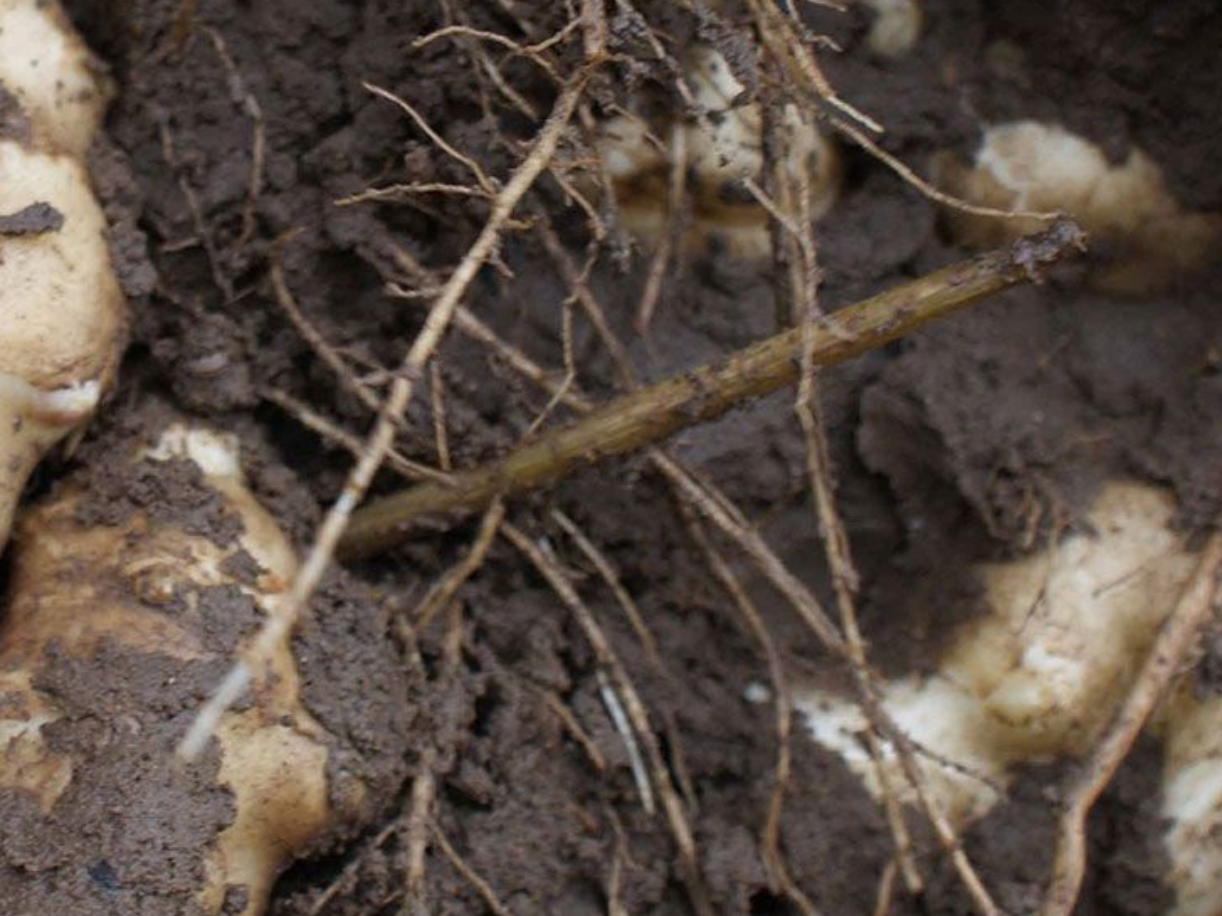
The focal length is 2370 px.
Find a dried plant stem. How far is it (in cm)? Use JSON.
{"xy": [708, 392], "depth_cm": 25.3}
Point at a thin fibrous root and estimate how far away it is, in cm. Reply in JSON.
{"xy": [1096, 784], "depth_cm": 26.2}
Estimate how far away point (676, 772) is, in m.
0.271
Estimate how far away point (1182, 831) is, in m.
0.274
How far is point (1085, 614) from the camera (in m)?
0.274
